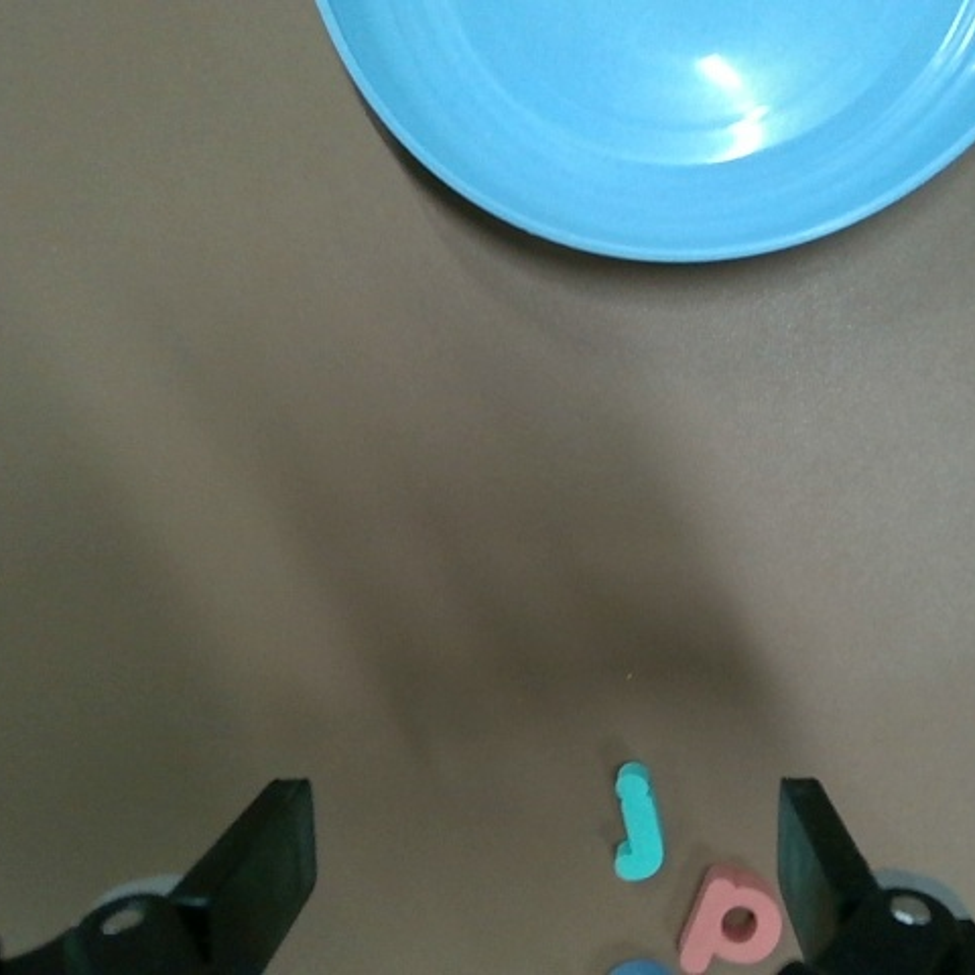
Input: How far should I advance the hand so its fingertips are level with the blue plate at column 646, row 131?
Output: Roughly 6.0 centimetres.
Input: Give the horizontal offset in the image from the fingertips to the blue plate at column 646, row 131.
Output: Probably 2.4 centimetres to the right.
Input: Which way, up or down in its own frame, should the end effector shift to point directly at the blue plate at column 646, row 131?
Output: Shift up.
